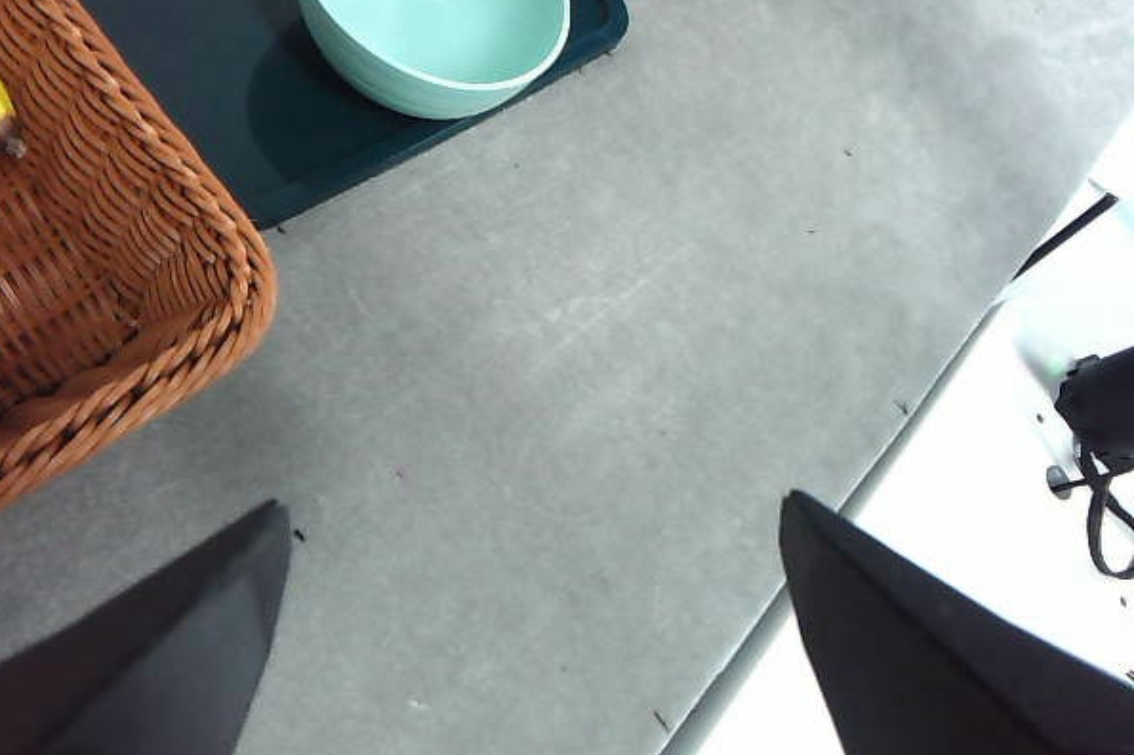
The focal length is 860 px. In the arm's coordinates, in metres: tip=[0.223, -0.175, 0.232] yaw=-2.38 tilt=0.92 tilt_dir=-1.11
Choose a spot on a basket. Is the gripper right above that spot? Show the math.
Basket: pixel (88, 292)
Going straight down, the gripper lands at: (320, 678)
Offset right in the image: about -0.097 m
Offset up in the image: about 0.120 m
Image right, in the arm's axes = (cos(yaw), sin(yaw)) = (cos(-2.38), sin(-2.38)) = (-0.724, -0.690)
Image up, in the arm's axes = (-sin(yaw), cos(yaw)) = (0.690, -0.724)
Move = offset right * image right + offset up * image up = -0.097 * (-0.724, -0.690) + 0.120 * (0.690, -0.724) = (0.153, -0.020) m
Goal = tip + move = (0.223, -0.175) + (0.153, -0.020) = (0.376, -0.195) m
Length of the move = sqrt(0.153^2 + (-0.020)^2) = 0.154 m
Lined up (within 0.02 m)? 0.154 >= 0.02, so no
